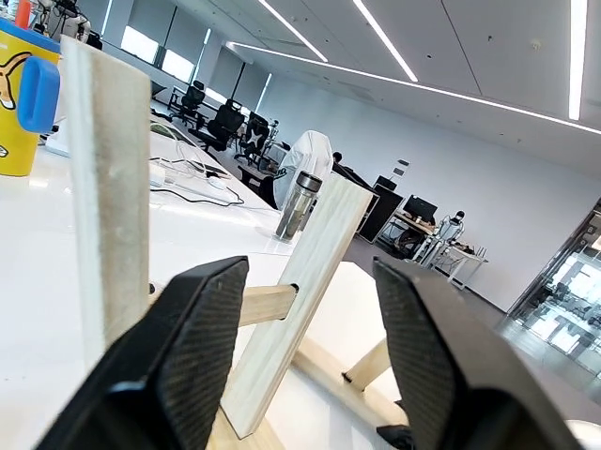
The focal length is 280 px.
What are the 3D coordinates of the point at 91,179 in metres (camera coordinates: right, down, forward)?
(-0.064, -0.020, 0.084)

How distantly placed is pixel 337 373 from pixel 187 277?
319 millimetres

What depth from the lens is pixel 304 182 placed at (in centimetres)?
71.3

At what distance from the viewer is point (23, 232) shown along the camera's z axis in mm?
338

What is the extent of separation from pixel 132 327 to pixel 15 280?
327 millimetres

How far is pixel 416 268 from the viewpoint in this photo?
78mm

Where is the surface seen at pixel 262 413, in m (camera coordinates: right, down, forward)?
(-0.035, 0.134, 0.227)

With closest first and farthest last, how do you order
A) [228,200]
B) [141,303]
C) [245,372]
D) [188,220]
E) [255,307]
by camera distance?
1. [141,303]
2. [255,307]
3. [245,372]
4. [188,220]
5. [228,200]

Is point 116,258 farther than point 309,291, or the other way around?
point 309,291

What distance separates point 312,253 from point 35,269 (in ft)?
0.986

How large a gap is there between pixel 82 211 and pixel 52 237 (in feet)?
1.189

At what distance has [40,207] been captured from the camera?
400 mm

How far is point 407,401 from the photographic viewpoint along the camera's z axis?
0.072m

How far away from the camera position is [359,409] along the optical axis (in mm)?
320

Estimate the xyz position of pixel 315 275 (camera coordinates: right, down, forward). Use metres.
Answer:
(0.007, 0.023, 0.218)

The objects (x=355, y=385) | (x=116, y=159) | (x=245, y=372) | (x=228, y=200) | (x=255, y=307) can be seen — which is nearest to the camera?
(x=116, y=159)

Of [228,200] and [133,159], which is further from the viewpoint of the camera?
[228,200]

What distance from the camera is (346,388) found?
33.0 centimetres

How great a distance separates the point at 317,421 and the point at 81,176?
30.0 centimetres

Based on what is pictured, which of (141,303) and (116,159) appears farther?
(141,303)

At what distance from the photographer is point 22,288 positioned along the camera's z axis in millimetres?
271

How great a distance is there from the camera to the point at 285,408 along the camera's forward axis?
28.7cm

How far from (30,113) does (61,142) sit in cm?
22.3
